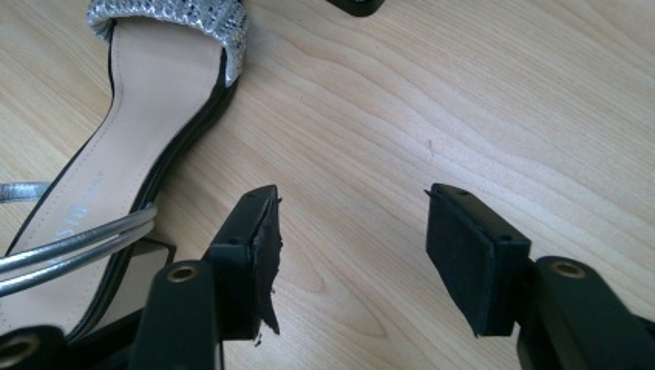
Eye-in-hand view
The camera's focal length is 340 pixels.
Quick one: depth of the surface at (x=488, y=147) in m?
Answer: approximately 0.190 m
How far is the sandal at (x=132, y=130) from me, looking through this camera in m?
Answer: approximately 0.179 m
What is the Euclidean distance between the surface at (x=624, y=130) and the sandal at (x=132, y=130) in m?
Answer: approximately 0.271 m
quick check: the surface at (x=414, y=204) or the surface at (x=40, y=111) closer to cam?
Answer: the surface at (x=414, y=204)
